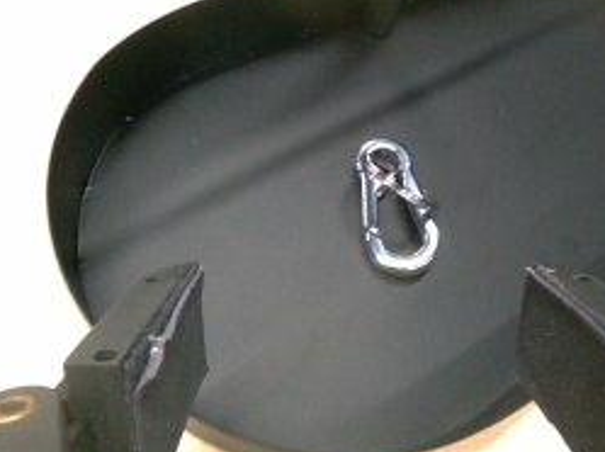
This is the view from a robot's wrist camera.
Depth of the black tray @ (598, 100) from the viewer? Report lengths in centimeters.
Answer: about 22.3cm
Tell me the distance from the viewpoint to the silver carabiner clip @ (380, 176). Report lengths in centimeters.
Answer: about 18.4cm
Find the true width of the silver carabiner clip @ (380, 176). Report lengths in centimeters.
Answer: about 2.2cm
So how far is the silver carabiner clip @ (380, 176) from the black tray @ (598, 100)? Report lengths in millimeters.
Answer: about 113mm
